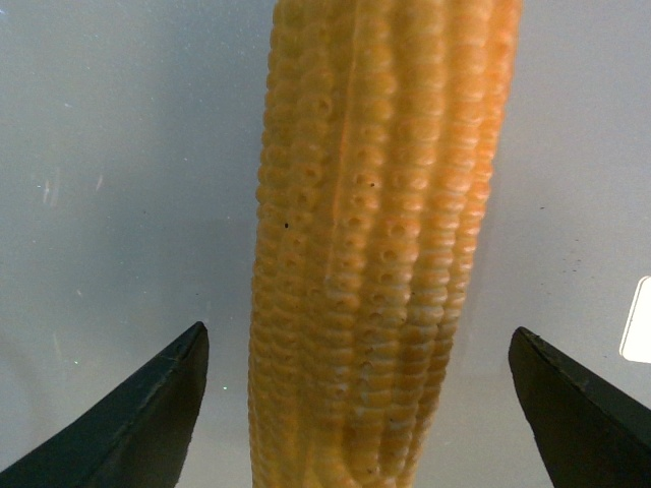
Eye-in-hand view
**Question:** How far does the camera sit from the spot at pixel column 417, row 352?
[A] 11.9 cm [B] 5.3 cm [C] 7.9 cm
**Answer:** C

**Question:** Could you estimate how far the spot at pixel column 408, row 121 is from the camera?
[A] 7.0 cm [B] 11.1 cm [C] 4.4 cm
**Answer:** A

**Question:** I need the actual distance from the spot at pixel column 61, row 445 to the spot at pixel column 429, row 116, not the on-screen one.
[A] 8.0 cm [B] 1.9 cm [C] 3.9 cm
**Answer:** A

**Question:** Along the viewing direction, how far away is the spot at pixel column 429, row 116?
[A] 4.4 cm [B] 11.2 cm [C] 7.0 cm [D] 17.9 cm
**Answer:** C

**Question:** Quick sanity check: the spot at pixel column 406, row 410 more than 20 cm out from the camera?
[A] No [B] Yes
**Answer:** A

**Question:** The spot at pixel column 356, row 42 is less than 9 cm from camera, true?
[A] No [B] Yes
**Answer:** B

